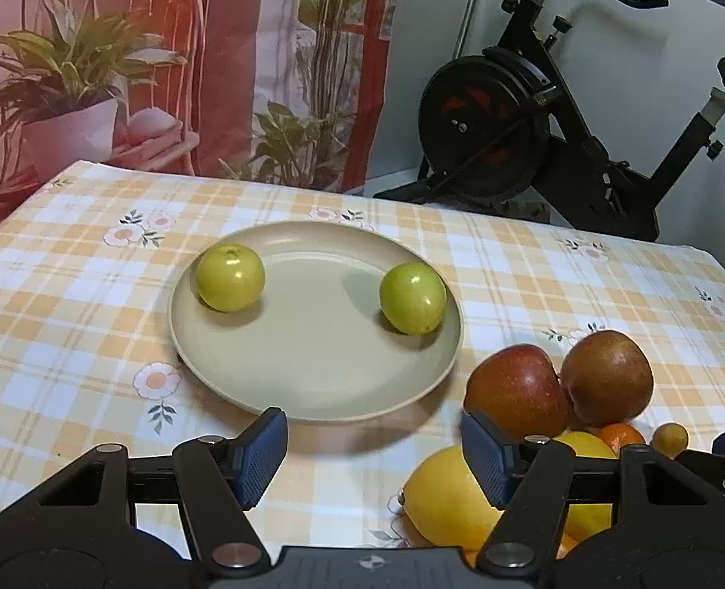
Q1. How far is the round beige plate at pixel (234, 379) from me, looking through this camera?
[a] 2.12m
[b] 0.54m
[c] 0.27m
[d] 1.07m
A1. [c] 0.27m

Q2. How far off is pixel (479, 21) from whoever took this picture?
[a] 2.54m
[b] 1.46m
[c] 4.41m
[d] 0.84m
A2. [b] 1.46m

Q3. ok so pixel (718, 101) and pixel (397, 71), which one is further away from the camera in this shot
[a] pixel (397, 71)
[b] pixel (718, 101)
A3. [a] pixel (397, 71)

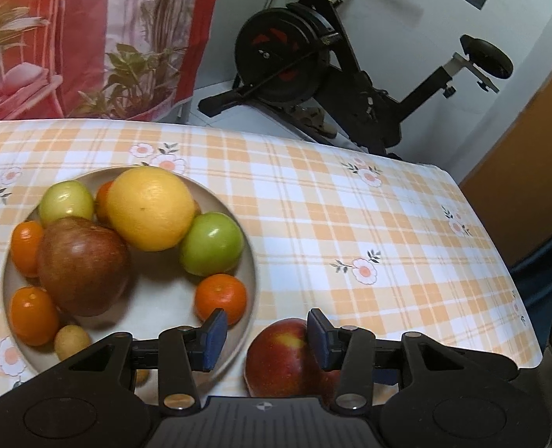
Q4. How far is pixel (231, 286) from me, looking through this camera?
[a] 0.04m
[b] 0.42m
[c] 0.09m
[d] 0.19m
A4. [d] 0.19m

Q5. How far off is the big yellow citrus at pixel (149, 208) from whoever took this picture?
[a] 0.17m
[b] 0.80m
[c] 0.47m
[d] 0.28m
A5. [a] 0.17m

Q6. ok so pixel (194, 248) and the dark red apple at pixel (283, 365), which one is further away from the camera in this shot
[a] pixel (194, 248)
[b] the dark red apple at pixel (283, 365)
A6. [a] pixel (194, 248)

